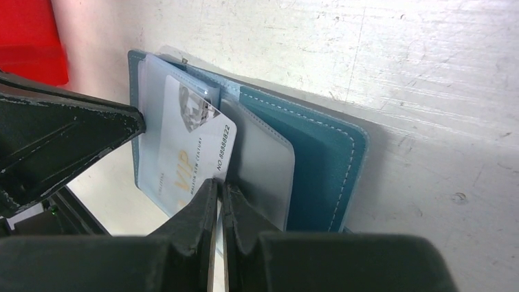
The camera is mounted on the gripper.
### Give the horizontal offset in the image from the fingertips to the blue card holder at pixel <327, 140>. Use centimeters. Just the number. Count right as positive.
+4.1

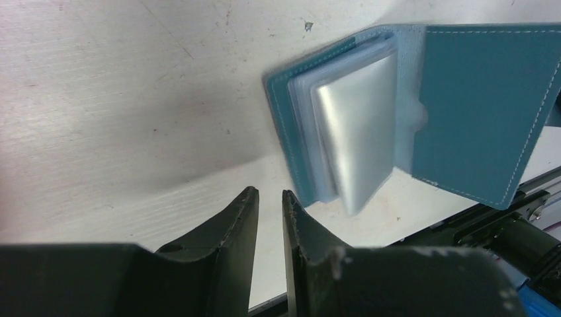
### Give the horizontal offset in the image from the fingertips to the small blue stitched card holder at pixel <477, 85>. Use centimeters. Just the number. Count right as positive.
+11.1

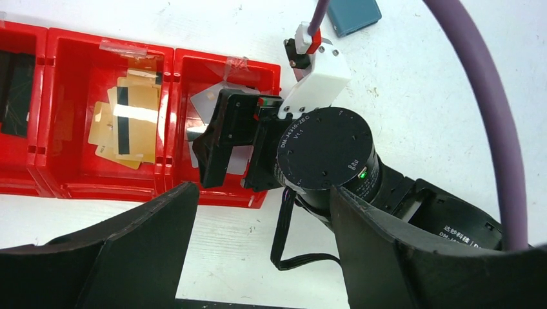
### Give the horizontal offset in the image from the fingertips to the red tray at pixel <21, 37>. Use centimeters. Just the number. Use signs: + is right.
-25.6

